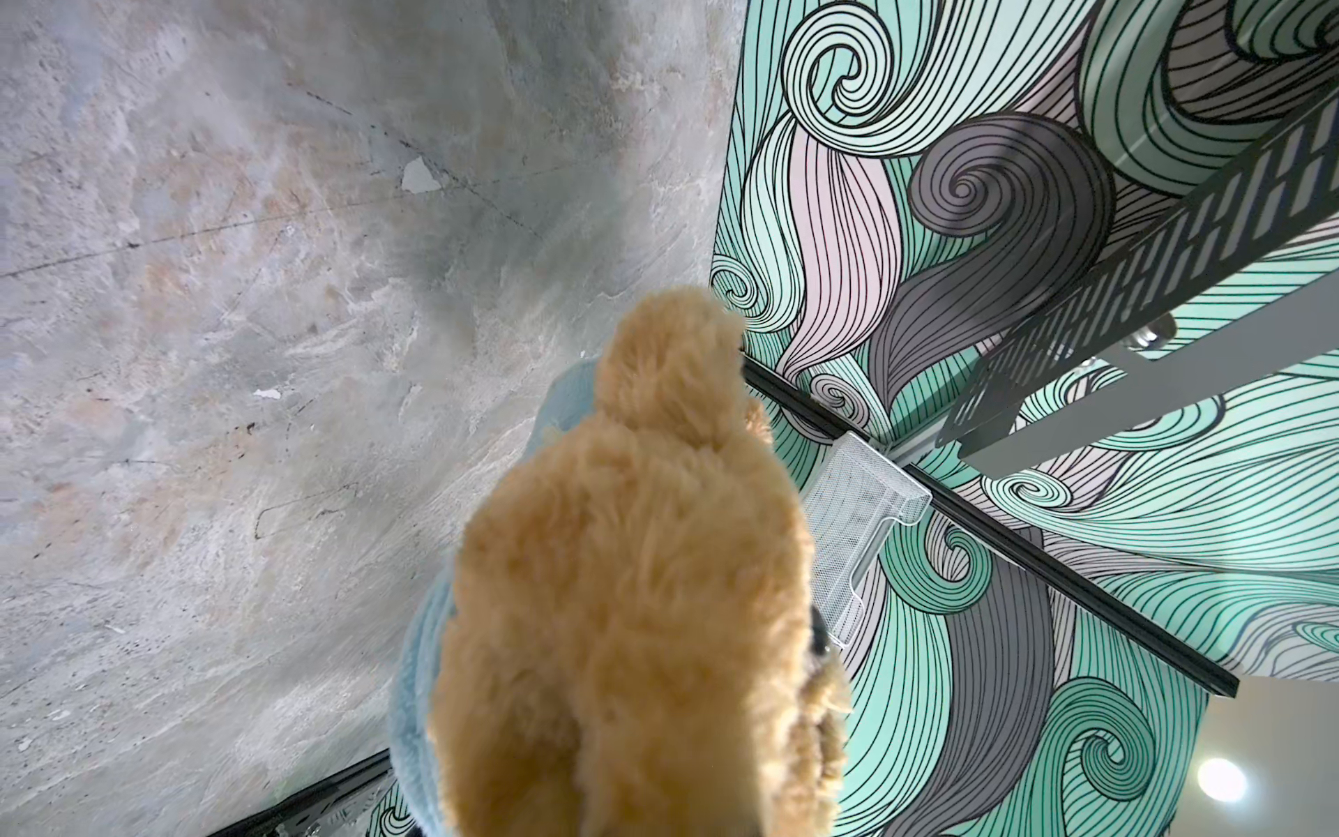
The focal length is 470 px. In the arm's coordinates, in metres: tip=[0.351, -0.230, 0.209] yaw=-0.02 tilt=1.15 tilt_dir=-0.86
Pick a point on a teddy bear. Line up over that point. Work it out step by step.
Teddy bear: pixel (634, 702)
Spot straight below the gripper: (55, 230)
Gap right in the image ≈ 0.002 m
Gap up in the image ≈ 0.035 m, after correcting for the viewing angle (in raw pixels, the point is below the landing spot)
Image right, in the arm's axes = (cos(yaw), sin(yaw)) = (cos(-0.02), sin(-0.02)) = (1.000, -0.020)
Image up, in the arm's axes = (-sin(yaw), cos(yaw)) = (0.020, 1.000)
Move = gap right × image right + gap up × image up = 0.002 × (1.000, -0.020) + 0.035 × (0.020, 1.000) = (0.003, 0.035) m
New position = tip + move = (0.351, -0.230) + (0.003, 0.035) = (0.354, -0.195) m
Distance to move = √(0.003² + 0.035²) = 0.035 m
Already lined up (within 0.02 m)? 0.035 ≥ 0.02, so no
